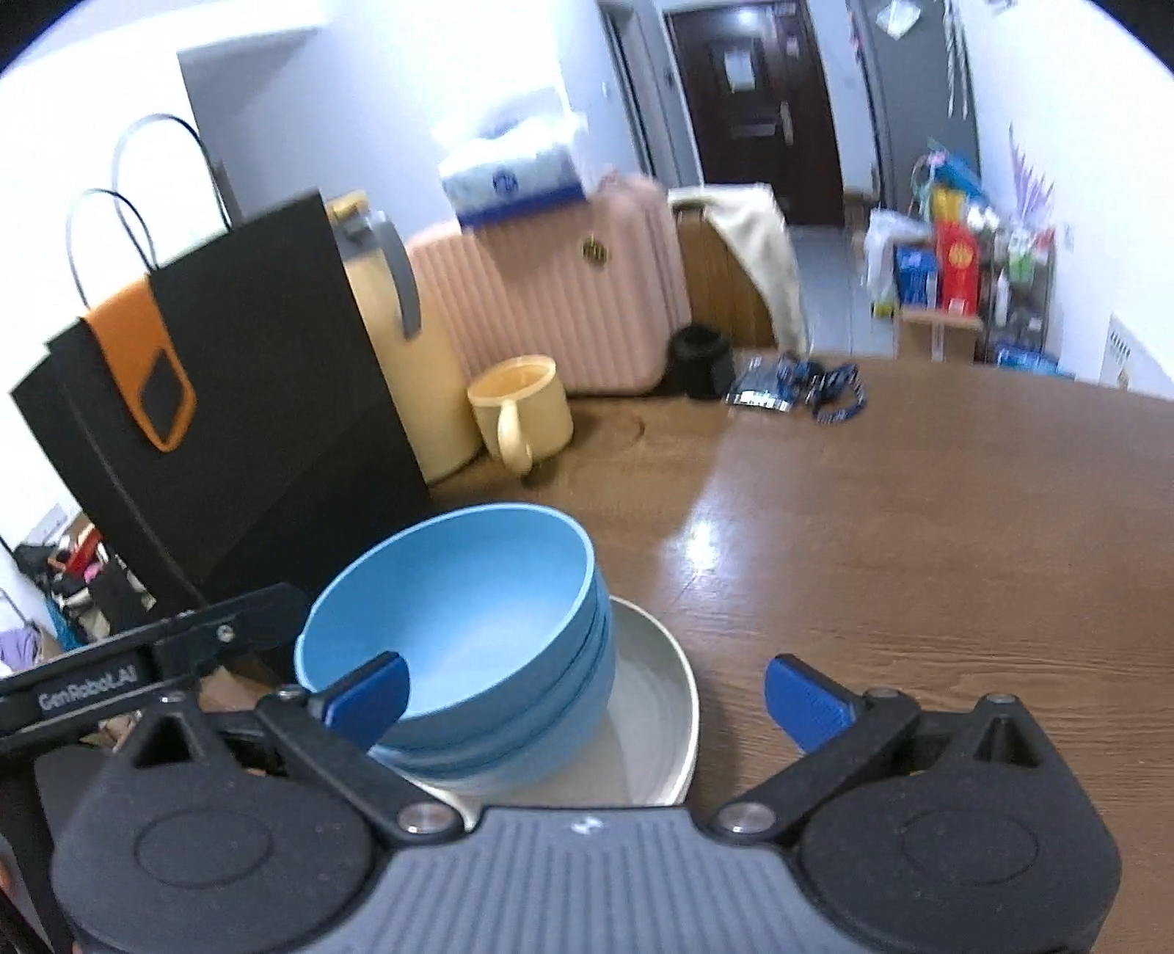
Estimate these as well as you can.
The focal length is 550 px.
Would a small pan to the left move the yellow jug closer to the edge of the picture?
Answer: no
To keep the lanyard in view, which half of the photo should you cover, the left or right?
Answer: left
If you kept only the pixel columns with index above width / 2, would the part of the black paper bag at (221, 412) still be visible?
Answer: no
